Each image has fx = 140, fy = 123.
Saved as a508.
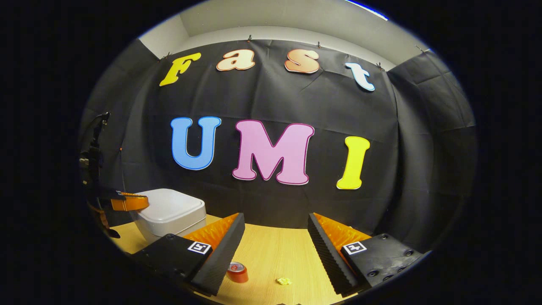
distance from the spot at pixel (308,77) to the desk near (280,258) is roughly 675 millimeters
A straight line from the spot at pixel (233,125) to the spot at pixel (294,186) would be 329 millimeters long.
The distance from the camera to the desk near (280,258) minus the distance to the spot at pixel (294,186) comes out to -215 millimeters.
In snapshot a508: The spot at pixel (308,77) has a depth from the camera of 430 millimeters.
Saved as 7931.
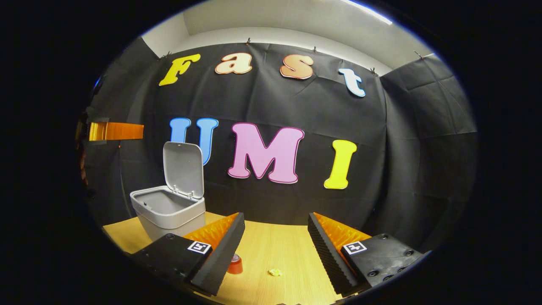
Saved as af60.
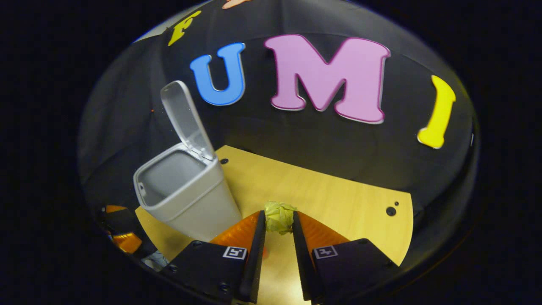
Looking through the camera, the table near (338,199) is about 456 millimeters away.
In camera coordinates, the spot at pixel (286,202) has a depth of 472 millimeters.
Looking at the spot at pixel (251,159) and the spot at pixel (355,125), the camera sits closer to the spot at pixel (355,125).
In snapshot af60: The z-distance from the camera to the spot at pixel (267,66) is 347 millimeters.
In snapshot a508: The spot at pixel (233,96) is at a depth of 453 millimeters.
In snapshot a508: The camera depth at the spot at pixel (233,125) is 459 millimeters.
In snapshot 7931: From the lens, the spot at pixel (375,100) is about 471 millimeters away.
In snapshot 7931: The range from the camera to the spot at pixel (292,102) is 472 millimeters.
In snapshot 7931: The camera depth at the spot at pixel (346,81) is 461 millimeters.
